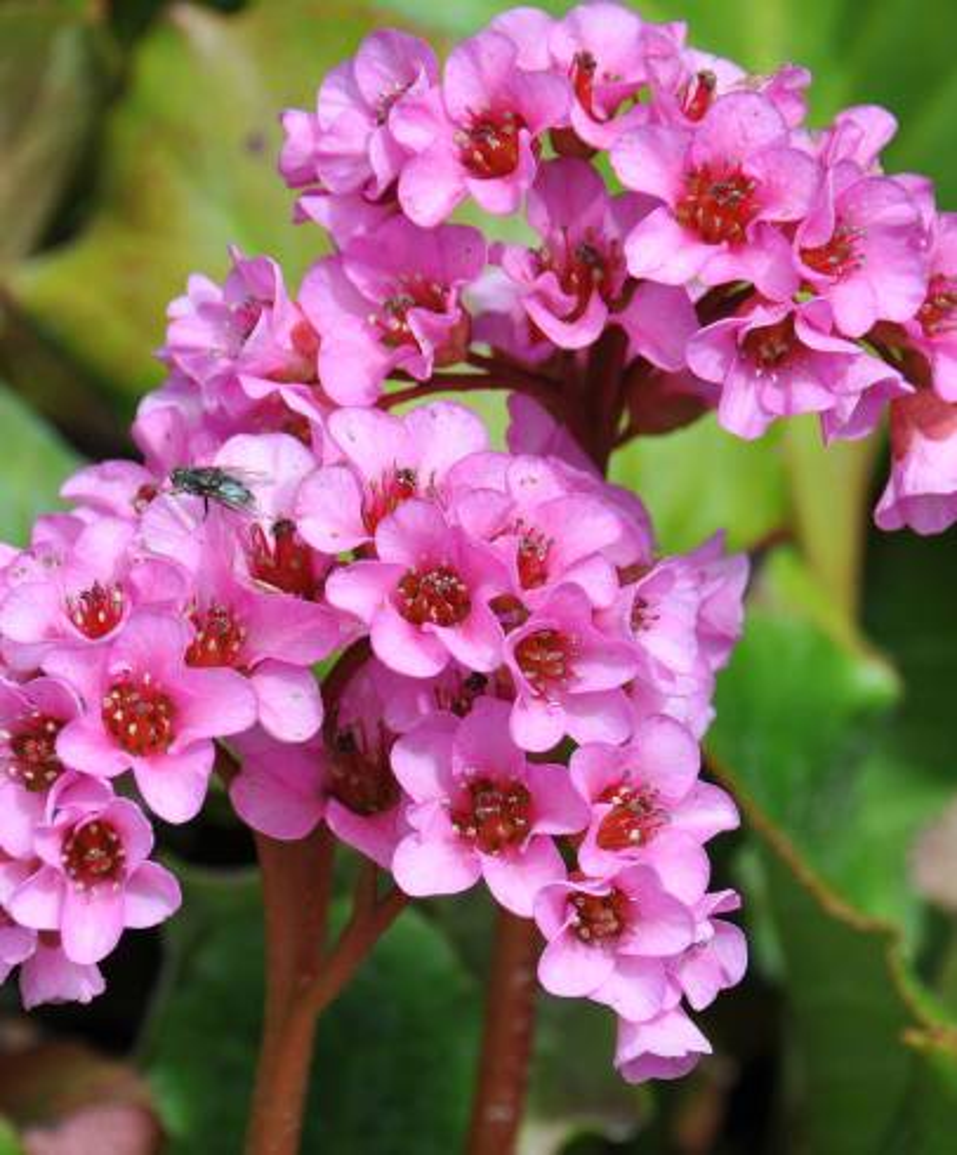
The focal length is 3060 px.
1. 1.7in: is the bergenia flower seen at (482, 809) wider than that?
No.
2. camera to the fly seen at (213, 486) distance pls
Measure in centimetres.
I'd estimate 31.8cm.
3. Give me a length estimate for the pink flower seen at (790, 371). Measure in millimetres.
Somewhere around 23mm.
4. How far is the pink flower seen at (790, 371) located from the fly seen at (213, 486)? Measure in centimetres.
About 6.2cm, straight-line.
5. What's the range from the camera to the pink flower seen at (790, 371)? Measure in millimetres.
It's 325mm away.
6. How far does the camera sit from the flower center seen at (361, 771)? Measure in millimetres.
About 327mm from the camera.
